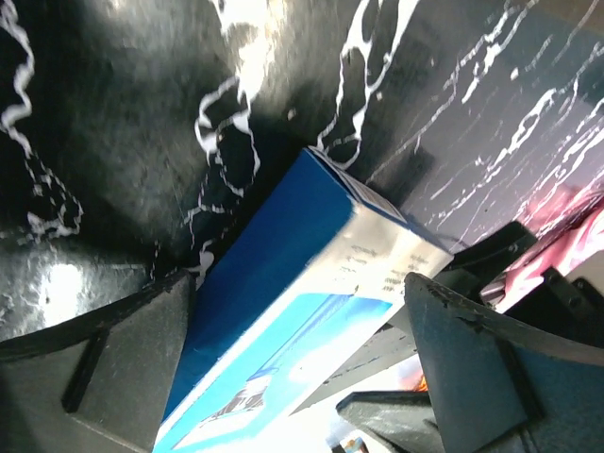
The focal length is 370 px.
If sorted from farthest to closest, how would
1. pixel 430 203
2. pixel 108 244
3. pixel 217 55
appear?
1. pixel 430 203
2. pixel 108 244
3. pixel 217 55

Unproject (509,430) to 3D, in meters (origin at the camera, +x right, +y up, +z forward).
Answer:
(0.042, -0.041, 0.075)

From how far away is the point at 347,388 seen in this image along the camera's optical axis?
1.470ft

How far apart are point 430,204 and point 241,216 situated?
0.14 meters

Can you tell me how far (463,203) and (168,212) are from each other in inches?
8.38

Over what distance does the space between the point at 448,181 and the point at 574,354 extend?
0.559 feet

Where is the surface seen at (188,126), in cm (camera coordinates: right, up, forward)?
(-3.3, 3.0, 10.5)

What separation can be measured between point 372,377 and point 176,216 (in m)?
0.44

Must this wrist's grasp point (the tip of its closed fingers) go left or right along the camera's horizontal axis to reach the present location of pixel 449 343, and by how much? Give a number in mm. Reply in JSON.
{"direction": "right", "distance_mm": 43}

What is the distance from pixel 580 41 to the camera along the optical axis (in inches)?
7.72

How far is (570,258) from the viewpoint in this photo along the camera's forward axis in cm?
57.8

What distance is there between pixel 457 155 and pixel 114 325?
0.624 feet

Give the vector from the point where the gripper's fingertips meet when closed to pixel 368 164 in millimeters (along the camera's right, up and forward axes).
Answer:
(31, 49, 17)

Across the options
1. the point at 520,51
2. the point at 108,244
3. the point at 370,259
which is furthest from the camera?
the point at 520,51

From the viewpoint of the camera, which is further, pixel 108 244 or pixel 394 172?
pixel 394 172

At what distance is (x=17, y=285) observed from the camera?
0.11 m

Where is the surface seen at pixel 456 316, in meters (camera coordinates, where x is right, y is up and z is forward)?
(0.041, -0.023, 0.099)

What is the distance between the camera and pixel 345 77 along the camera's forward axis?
125mm

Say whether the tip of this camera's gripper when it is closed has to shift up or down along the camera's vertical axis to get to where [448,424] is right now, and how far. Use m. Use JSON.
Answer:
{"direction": "down", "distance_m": 0.036}

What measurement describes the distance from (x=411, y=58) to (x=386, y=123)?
2.7cm

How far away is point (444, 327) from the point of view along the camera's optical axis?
0.351ft

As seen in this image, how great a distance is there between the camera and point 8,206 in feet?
0.30

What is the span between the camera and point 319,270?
0.423 ft

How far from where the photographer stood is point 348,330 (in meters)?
0.19

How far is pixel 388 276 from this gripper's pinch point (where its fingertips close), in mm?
45

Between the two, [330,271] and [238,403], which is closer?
[330,271]

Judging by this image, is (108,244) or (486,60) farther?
(486,60)
